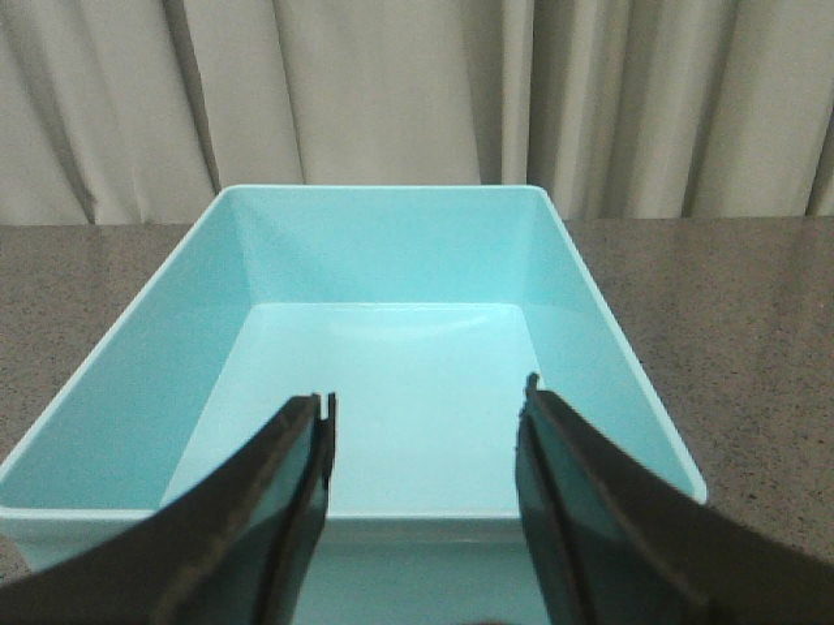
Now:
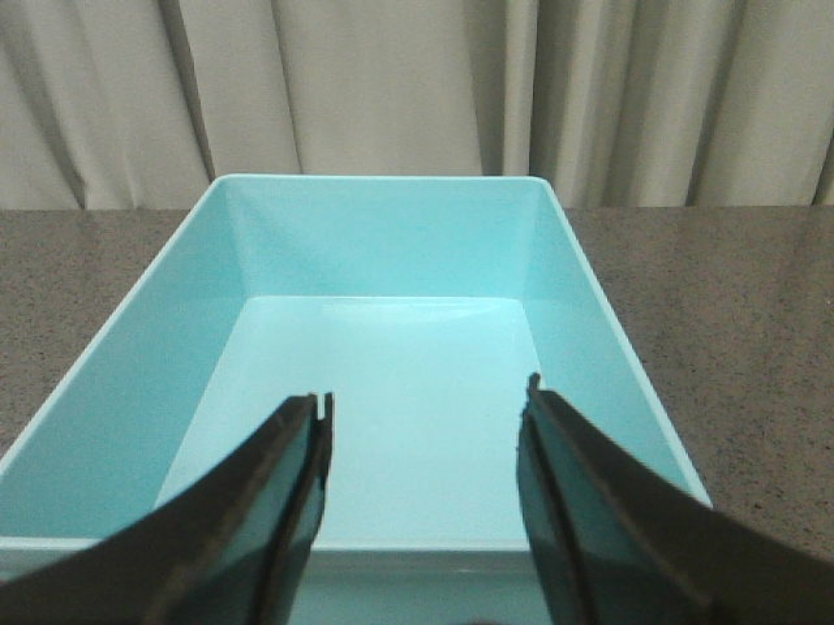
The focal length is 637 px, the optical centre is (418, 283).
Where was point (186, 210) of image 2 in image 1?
[193, 221]
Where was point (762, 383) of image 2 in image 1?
[757, 383]
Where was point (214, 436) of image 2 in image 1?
[221, 435]
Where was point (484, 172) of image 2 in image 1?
[482, 180]
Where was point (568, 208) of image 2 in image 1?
[567, 219]
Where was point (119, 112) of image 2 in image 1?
[128, 128]
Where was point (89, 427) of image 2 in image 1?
[102, 417]
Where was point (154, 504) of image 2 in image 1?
[160, 500]
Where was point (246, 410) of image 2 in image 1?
[252, 410]
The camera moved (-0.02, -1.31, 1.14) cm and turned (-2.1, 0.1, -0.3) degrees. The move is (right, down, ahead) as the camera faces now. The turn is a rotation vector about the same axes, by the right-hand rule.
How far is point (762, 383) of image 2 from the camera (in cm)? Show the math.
Same point in image 1: (757, 383)
Lens distortion: small
With the camera's turn undone = (757, 383) rotated by (2.1, -0.1, 0.3) degrees = (753, 361)
Disparity in y = 361 − 383 = -22 px
Pixels from centre = 361 − 283 = 78 px
Depth = (focal length × move down − pixels from centre × move ahead) ÷ disparity = (637 × (-1.31) − 78 × 1.14) ÷ (-22) = (-834.47 − 88.92) ÷ (-22) = -923.39 ÷ (-22) = 42.0 cm
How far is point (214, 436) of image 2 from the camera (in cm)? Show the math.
Same point in image 1: (221, 435)
Lens distortion: small
With the camera's turn undone = (221, 435) rotated by (2.1, -0.1, 0.3) degrees = (221, 410)
Disparity in y = 410 − 436 = -26 px
Pixels from centre = 410 − 283 = 127 px
Depth = (focal length × move down − pixels from centre × move ahead) ÷ disparity = (637 × (-1.31) − 127 × 1.14) ÷ (-26) = (-834.47 − 144.78) ÷ (-26) = -979.25 ÷ (-26) = 37.7 cm
